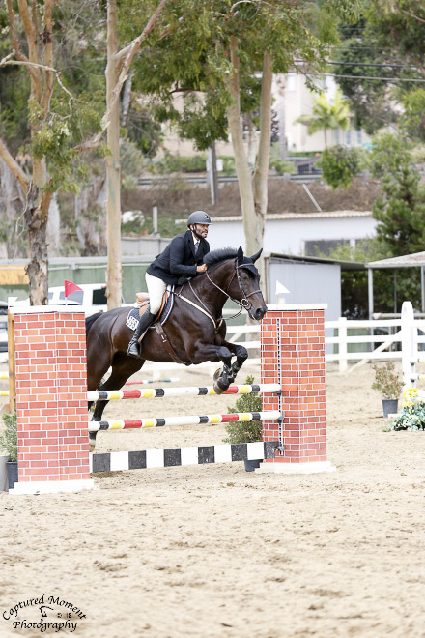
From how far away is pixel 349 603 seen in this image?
8.74 m

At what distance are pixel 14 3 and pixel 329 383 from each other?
11979 millimetres

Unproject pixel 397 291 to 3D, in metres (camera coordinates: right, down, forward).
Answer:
(5.54, -0.82, 59.50)

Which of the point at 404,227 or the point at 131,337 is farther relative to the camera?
the point at 404,227

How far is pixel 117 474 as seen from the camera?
61.2 feet

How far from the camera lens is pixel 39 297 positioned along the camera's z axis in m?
38.6

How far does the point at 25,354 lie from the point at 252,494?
215 cm

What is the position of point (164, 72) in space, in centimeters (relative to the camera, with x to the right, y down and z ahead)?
(-106, -549, 4422)

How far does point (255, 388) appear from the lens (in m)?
17.1

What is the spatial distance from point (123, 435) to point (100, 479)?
7298 mm

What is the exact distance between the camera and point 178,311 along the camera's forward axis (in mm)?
18250

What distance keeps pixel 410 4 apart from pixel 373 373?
53.3 ft

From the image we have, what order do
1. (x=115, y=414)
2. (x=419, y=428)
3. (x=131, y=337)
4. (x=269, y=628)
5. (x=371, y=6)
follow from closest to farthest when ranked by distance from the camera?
(x=269, y=628) < (x=131, y=337) < (x=419, y=428) < (x=115, y=414) < (x=371, y=6)

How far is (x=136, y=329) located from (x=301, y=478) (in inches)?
102

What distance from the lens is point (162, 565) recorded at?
10.4 metres

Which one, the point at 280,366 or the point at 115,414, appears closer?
the point at 280,366

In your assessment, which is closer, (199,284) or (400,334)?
(199,284)

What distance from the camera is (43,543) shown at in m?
11.8

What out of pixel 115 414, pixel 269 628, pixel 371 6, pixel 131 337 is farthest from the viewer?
pixel 371 6

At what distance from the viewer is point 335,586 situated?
9.31 meters

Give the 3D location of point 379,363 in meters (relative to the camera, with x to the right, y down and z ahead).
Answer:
(4.10, 1.11, 48.91)

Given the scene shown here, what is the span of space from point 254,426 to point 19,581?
8959 millimetres

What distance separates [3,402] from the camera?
35.0 metres
